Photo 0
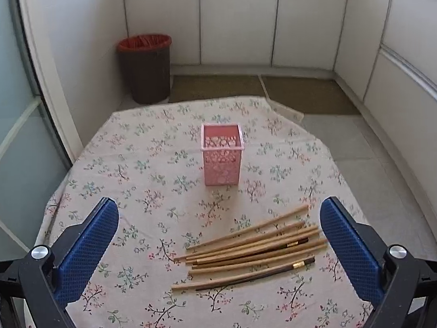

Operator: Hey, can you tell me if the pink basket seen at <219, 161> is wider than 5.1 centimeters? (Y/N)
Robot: Y
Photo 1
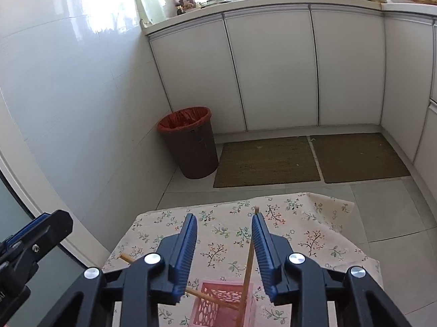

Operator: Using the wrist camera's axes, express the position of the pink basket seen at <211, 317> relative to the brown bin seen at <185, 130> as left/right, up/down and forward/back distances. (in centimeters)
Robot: right: 14.0; down: 40.4; back: 58.1
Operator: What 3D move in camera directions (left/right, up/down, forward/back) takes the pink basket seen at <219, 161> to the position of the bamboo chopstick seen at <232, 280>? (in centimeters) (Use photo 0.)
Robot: right: 2.1; down: 17.4; back: 11.3
